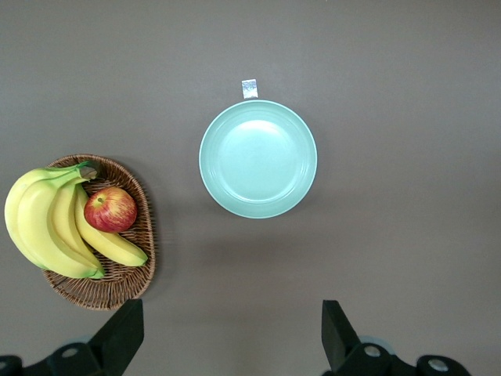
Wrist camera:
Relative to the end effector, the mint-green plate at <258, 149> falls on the right.
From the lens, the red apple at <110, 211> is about 48.0 cm away.
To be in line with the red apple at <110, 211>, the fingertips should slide 21.6 cm to the left.
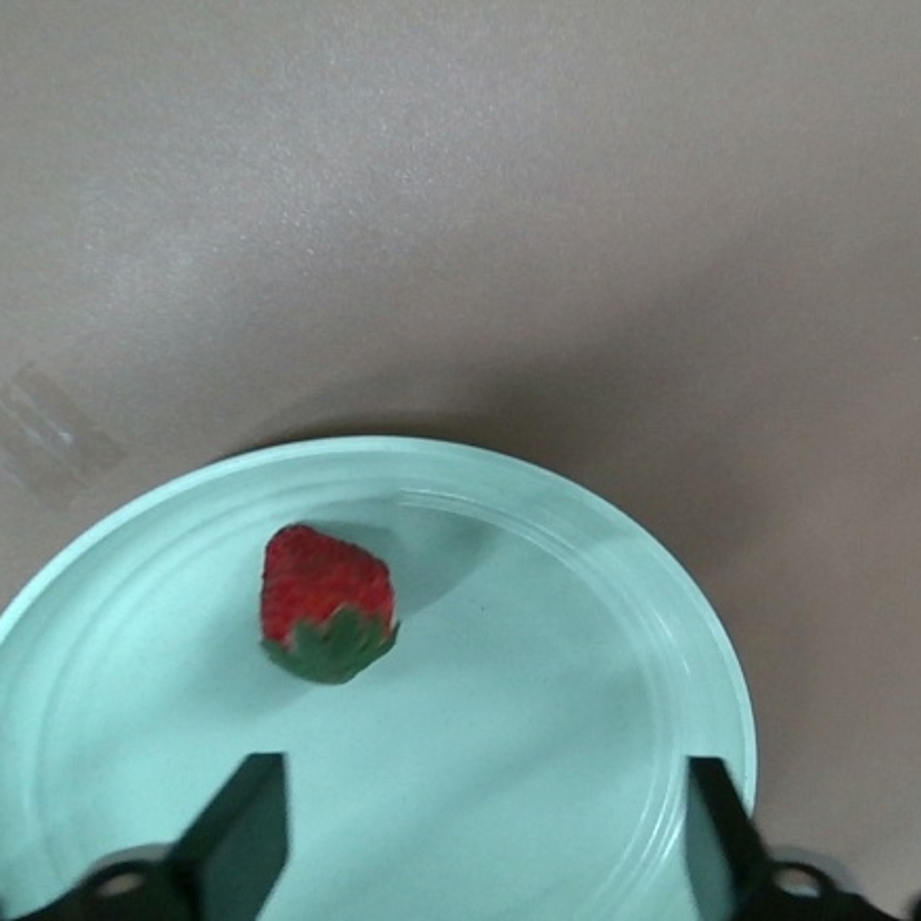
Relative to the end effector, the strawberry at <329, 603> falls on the left.
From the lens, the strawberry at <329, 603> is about 18.0 cm away.
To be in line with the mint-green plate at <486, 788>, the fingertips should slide 0.4 cm to the left.
